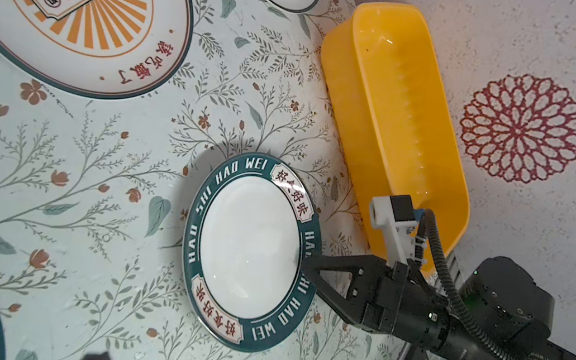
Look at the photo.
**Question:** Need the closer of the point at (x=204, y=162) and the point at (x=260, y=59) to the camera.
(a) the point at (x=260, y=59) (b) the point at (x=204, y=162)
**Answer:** (b) the point at (x=204, y=162)

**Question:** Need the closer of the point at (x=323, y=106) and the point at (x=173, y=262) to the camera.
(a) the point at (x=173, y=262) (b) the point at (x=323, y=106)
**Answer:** (a) the point at (x=173, y=262)

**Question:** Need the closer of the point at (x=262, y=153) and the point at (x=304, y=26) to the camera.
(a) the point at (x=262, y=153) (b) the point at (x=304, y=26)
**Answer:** (a) the point at (x=262, y=153)

